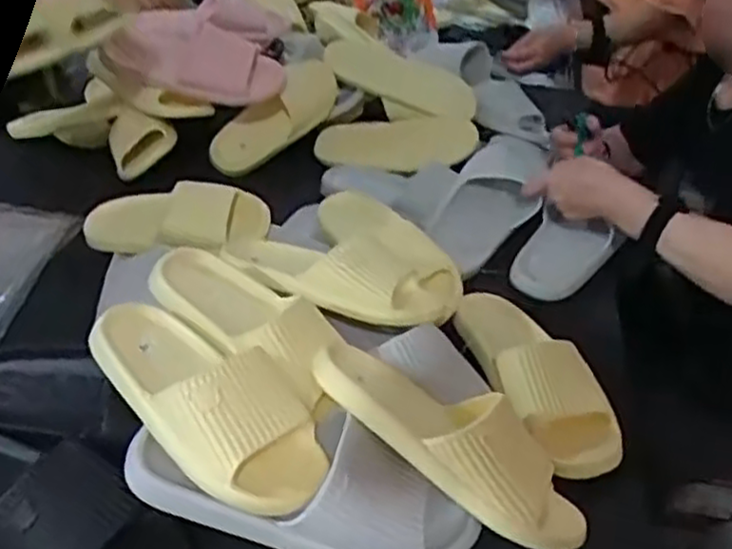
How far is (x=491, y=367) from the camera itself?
780mm

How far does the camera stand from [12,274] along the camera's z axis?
88.3 cm

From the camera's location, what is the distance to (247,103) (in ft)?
3.86

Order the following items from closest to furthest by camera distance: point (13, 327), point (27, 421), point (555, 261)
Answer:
point (27, 421) < point (13, 327) < point (555, 261)

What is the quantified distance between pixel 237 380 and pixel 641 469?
816mm

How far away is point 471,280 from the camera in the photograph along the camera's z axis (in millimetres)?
962

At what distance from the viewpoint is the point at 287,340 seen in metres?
0.68

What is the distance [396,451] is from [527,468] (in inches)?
4.18

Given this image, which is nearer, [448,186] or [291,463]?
[291,463]

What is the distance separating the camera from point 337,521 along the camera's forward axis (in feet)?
1.92

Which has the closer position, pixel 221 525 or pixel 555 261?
pixel 221 525

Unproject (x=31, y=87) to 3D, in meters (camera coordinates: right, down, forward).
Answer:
(-0.597, -0.334, 1.329)

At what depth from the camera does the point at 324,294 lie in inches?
30.55

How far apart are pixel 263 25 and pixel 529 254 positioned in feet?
2.13

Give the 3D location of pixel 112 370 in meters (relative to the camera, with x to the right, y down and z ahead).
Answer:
(-0.216, 0.082, 0.634)

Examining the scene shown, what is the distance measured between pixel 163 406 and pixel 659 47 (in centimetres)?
130.3

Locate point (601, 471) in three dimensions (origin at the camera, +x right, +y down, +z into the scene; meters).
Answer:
(0.217, 0.182, 0.687)

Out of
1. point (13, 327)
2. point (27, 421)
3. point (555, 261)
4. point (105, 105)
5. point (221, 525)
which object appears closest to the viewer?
point (221, 525)

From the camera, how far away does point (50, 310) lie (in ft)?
2.69

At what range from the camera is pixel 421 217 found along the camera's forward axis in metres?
1.25

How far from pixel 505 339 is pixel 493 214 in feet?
1.24

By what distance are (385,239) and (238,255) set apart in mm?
169

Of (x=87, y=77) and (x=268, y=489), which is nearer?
(x=268, y=489)
